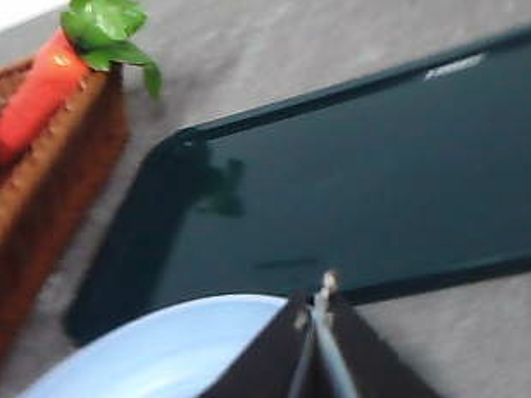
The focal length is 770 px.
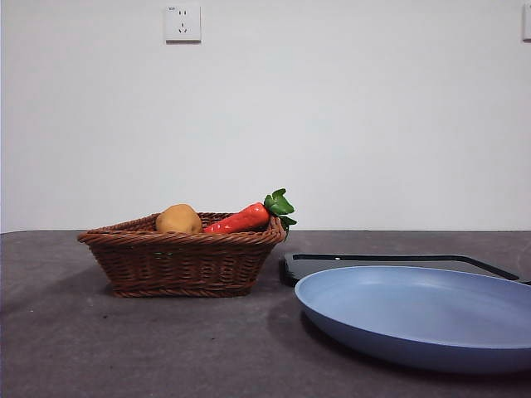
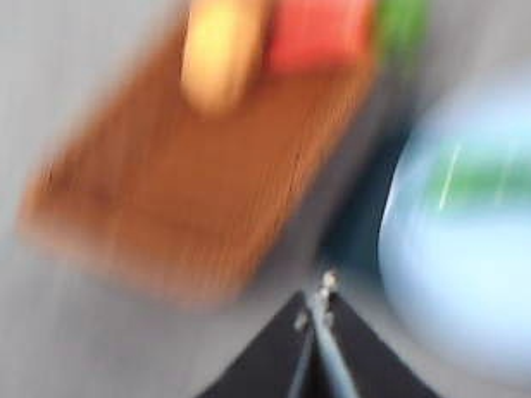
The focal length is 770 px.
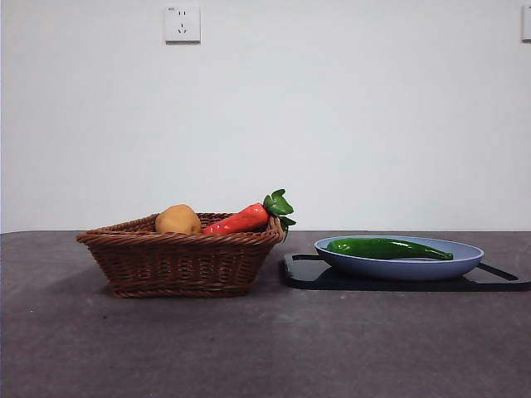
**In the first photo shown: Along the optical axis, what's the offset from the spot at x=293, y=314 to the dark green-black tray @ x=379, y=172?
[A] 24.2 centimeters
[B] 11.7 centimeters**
[A]

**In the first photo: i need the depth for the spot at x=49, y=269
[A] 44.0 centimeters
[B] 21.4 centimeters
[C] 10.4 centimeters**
[A]

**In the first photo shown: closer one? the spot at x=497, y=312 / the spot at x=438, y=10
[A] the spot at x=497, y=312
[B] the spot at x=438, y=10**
[A]

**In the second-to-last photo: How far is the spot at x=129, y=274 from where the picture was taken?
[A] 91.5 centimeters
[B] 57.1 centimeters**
[B]

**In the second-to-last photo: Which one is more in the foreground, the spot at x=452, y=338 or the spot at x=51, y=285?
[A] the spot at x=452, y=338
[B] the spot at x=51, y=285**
[A]

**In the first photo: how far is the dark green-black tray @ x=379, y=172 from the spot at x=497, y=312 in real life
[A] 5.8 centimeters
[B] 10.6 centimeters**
[B]

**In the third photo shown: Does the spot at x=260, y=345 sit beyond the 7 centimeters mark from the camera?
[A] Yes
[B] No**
[A]

